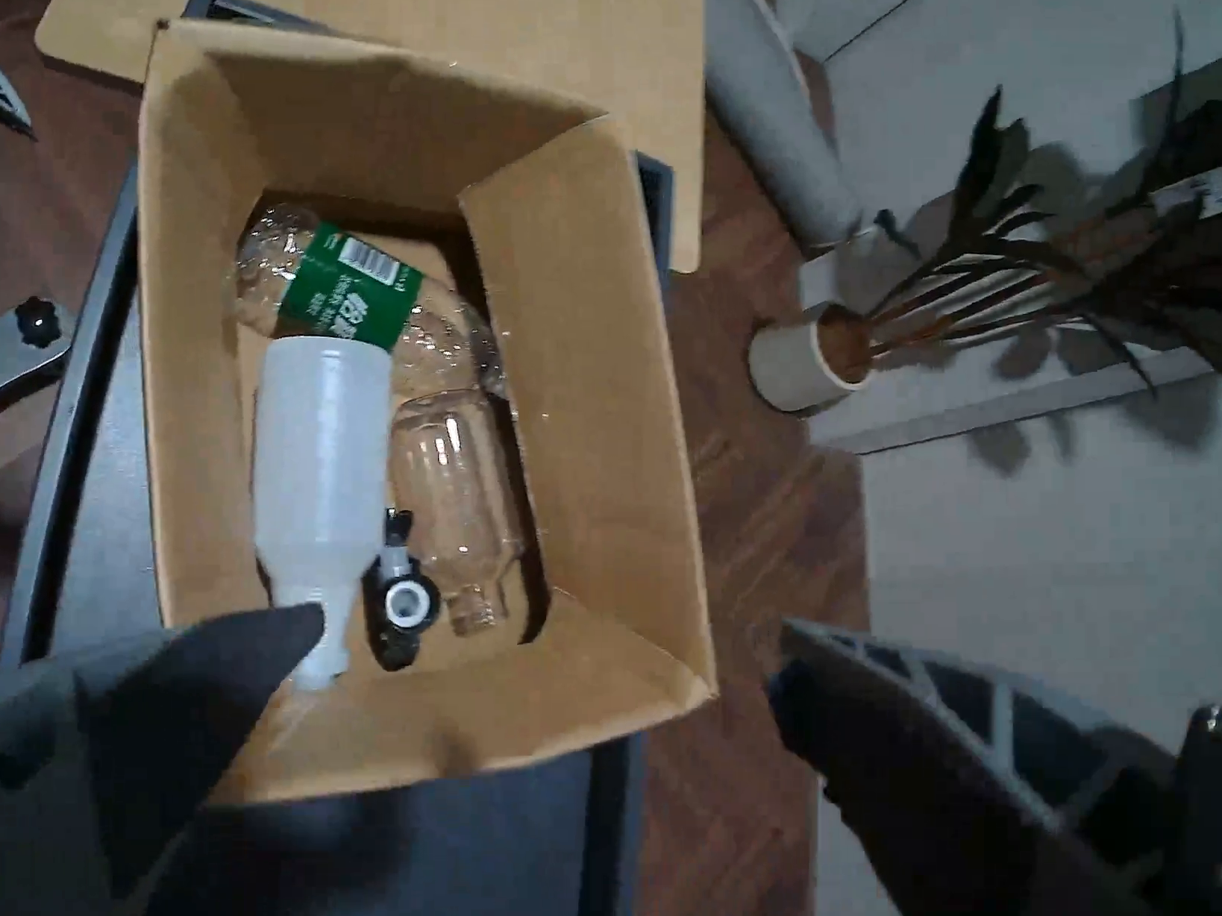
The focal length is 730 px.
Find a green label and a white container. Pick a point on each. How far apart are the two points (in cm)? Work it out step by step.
Green label: at (353, 290), depth ~ 39.7 cm
White container: at (791, 372), depth ~ 169.8 cm
Gap in the image plane ~ 71.3 cm
Depth gap = 169.8 - 39.7 = 130.1 cm
Straight-line distance = sqrt(gap in the image plane**2 + depth gap**2) = sqrt(71.3**2 + 130.1**2) = 148.4 cm
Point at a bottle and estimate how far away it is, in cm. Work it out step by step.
Pixel: (446, 449)
Edges: (431, 395), (481, 631)
Apparent size = sqrt((481 - 431)**2 + (631 - 395)**2) = 241 px
Actual size ~ 14.3 cm
Depth = focal length * actual size / apparent size = 730 * 14.3 / 241 = 43.3 cm
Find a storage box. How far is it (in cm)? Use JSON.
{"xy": [412, 141], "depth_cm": 38.7}
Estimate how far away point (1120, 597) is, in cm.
130.6
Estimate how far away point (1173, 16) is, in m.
1.314
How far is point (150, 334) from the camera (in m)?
0.258
